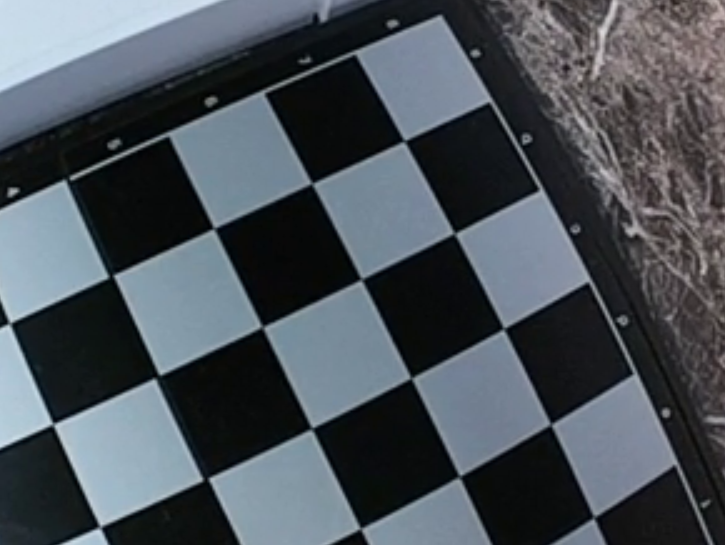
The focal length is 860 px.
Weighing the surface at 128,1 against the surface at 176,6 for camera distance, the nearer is the surface at 176,6.
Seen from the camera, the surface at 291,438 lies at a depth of 23cm.
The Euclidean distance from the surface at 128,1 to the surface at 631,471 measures 22cm.
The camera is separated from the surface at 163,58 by 25cm.
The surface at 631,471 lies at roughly 25cm from the camera.
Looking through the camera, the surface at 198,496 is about 23cm away.
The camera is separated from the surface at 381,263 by 25cm.
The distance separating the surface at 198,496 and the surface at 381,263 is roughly 8cm.
